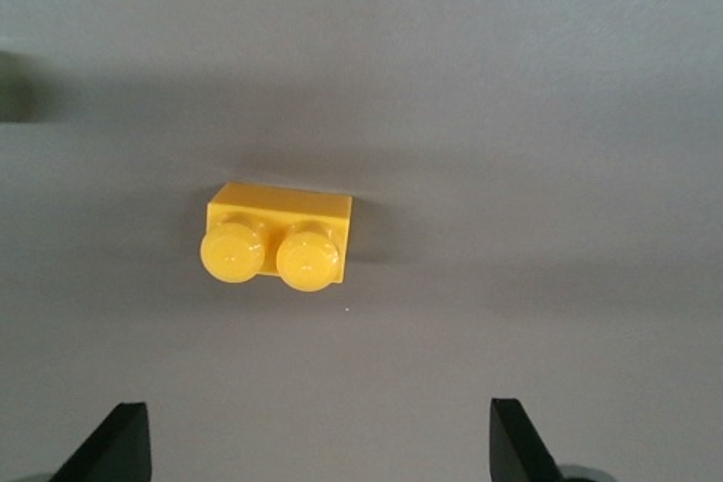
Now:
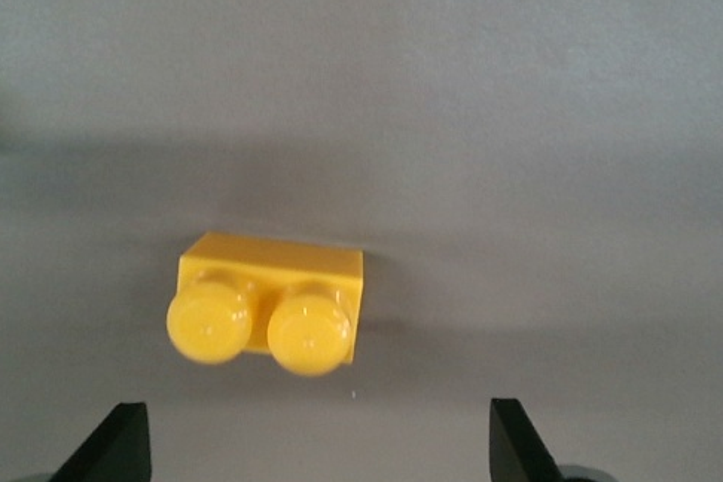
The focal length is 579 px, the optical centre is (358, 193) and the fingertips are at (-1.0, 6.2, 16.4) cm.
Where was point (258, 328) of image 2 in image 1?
[269, 256]
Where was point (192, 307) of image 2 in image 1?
[219, 241]
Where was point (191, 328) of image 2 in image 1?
[218, 257]
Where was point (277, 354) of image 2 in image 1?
[284, 276]
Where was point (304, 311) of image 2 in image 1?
[303, 244]
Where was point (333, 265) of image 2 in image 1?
[327, 209]
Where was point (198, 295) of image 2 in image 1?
[223, 233]
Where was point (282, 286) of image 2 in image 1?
[287, 225]
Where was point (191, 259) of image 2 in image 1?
[216, 205]
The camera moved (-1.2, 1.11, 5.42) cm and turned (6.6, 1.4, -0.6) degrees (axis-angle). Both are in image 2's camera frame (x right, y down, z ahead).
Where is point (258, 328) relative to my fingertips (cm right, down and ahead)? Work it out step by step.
In image 1: (269, 256)
Lens distortion: small
Corrected for the turn = (269, 256) rotated by (-6.6, -1.4, 0.6) degrees = (252, 324)
Disparity in x = 252 - 258 = -6 px, too small to triangulate
Depth ≈ 19.5 cm
Right of the camera = (x - centre x) × depth / focal length = (258 - 358) × 19.5 / 579 = -3.4 cm
Down from the camera = (y - centre y) × depth / focal length = (328 - 193) × 19.5 / 579 = 4.5 cm
Offset = (right, down, depth) - fingertips = (-3.4, 4.5, 19.5) - (-1.0, 6.2, 16.4) = (-2.4, -1.7, 3.1) cm
Between the fingers? no
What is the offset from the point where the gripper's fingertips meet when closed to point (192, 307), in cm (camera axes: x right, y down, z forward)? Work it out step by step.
In image 1: (219, 241)
Lens distortion: small
Corrected for the turn = (219, 241) rotated by (-6.6, -1.4, 0.6) degrees = (201, 308)
Disparity in x = 201 - 192 = 9 px, too small to triangulate
Depth ≈ 17.8 cm
Right of the camera = (x - centre x) × depth / focal length = (192 - 358) × 17.8 / 579 = -5.1 cm
Down from the camera = (y - centre y) × depth / focal length = (307 - 193) × 17.8 / 579 = 3.5 cm
Offset = (right, down, depth) - fingertips = (-5.1, 3.5, 17.8) - (-1.0, 6.2, 16.4) = (-4.1, -2.7, 1.4) cm
Between the fingers? no
